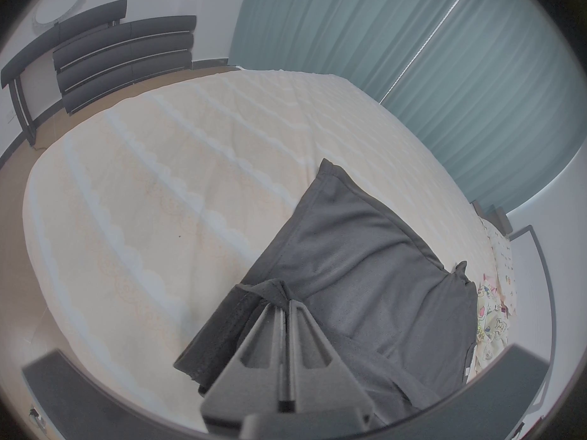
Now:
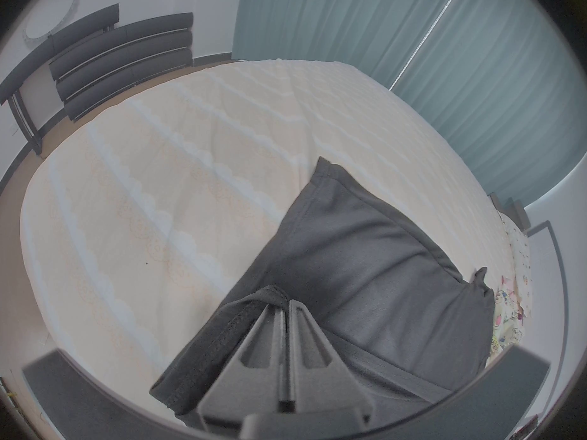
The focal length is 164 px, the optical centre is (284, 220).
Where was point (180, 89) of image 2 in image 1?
[197, 89]
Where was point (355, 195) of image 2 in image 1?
[351, 191]
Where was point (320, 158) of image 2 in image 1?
[324, 160]
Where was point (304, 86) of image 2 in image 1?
[305, 97]
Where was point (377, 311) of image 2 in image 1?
[374, 282]
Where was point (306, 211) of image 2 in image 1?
[315, 200]
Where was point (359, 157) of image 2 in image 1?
[353, 161]
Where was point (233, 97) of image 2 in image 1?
[246, 103]
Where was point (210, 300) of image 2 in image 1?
[240, 268]
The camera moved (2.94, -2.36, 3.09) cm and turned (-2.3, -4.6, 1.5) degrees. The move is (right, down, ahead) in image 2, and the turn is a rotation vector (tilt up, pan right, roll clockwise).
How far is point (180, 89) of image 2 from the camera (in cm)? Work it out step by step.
Match in image 1: (197, 89)
Lens distortion: too large to triangulate
Depth ≈ 20.5 cm
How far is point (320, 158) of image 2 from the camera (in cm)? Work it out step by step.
Match in image 1: (324, 160)
Lens distortion: small
Corrected for the turn = (324, 160) rotated by (2.3, 4.6, -1.5) degrees = (337, 150)
Disparity in x = 337 - 320 = 17 px
Pixels from centre = 337 - 284 = 53 px
Depth = (focal length × move right - pixels from centre × move ahead) / disparity = (164 × 2.94 - 53 × 3.09) / 17 = (482.16 - 163.77) / 17 = 318.39 / 17 = 18.7 cm
